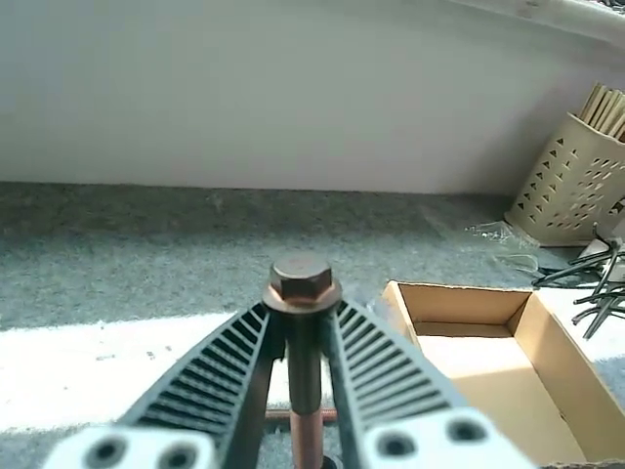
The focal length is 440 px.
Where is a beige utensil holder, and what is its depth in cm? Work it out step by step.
Pixel: (574, 182)
Opposite edges: (541, 241), (606, 136)
Size in the image = √((606 - 541)² + (241 - 136)²) = 123 px
Real size ≈ 14.9 cm
Distance = focal length · real size / size in the image = 440 · 14.9 / 123 = 53.3 cm
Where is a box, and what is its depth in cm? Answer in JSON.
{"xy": [457, 305], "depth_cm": 40.4}
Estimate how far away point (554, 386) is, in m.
0.377
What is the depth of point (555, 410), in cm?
36.8
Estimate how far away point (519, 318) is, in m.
0.421
